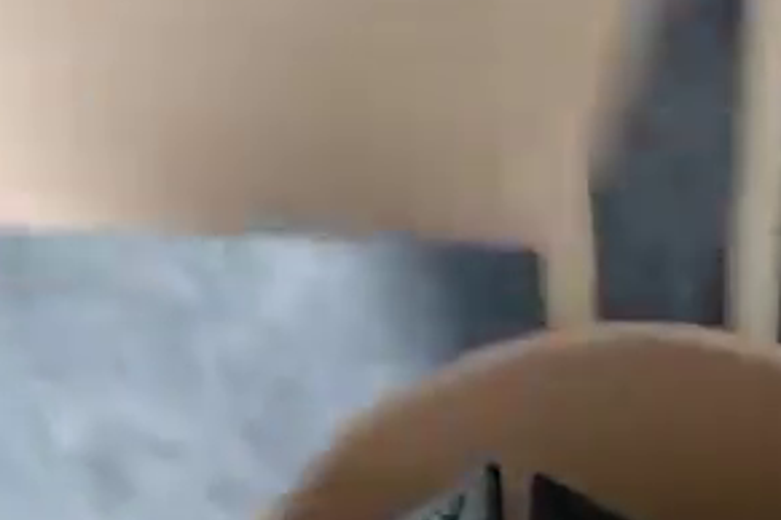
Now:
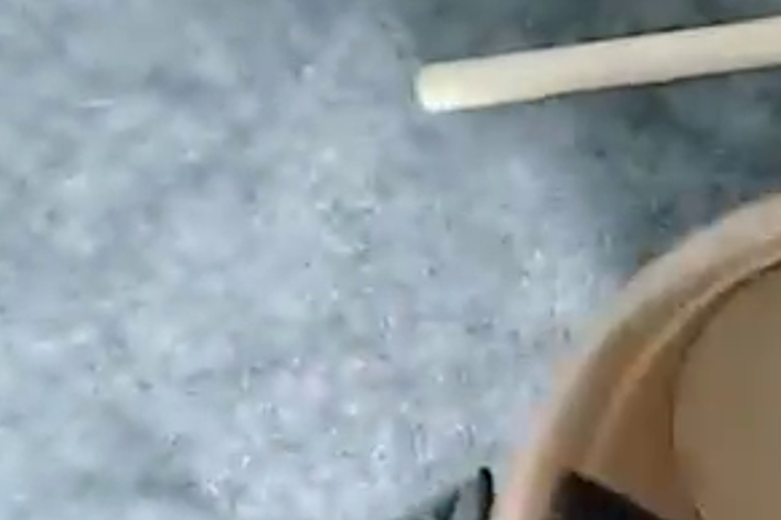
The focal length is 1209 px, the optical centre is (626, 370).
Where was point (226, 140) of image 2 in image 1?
out of view
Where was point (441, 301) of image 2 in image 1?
out of view
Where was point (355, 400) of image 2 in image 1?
out of view
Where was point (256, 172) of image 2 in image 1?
out of view
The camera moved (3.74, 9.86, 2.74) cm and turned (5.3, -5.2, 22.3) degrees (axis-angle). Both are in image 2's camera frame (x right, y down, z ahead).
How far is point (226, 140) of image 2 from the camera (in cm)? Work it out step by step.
In image 1: out of view, so can't triangulate
Estimated depth ≈ 15.0 cm
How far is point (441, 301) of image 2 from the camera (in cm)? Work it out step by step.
In image 1: out of view, so can't triangulate
Estimated depth ≈ 16.7 cm
